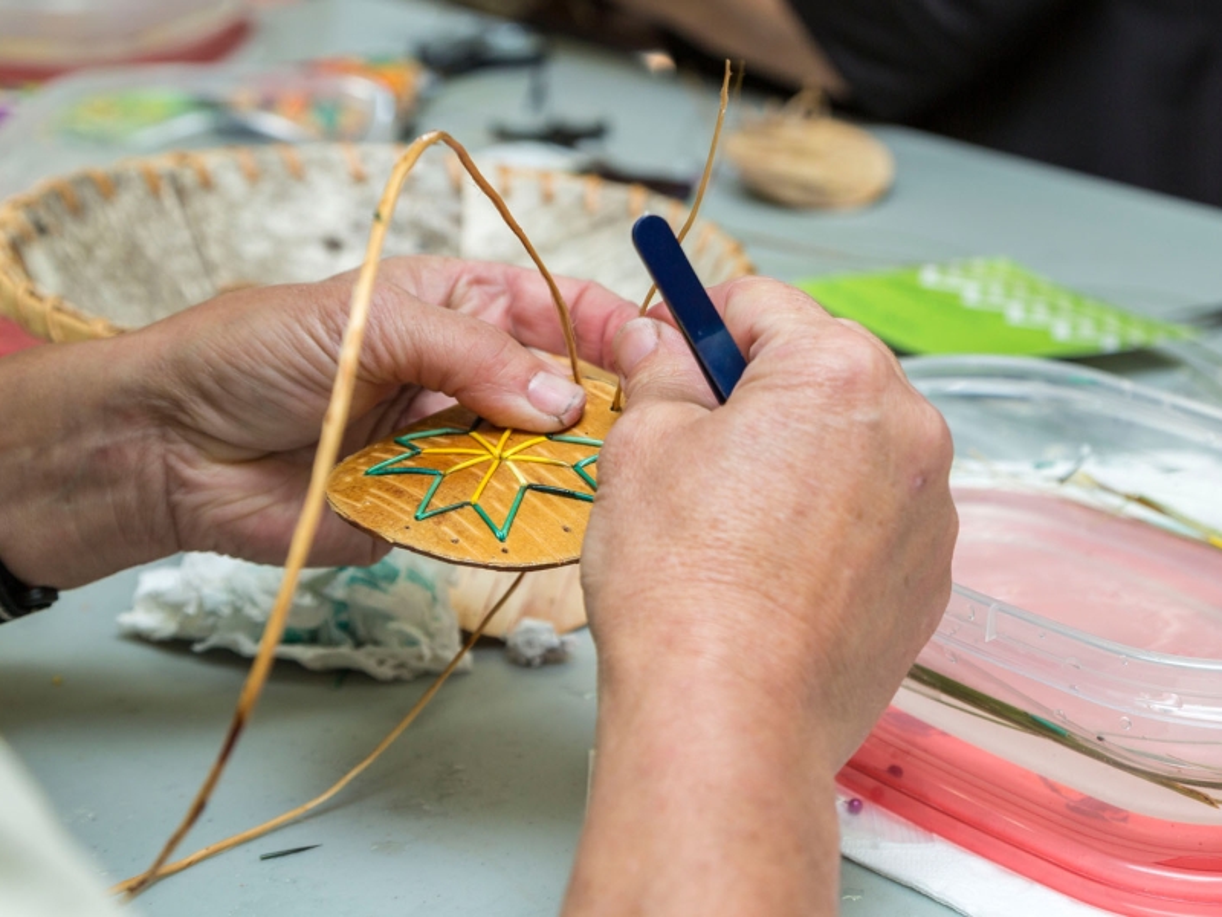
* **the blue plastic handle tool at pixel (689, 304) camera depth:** 43cm
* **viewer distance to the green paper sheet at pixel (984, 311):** 77cm
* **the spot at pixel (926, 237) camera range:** 92cm
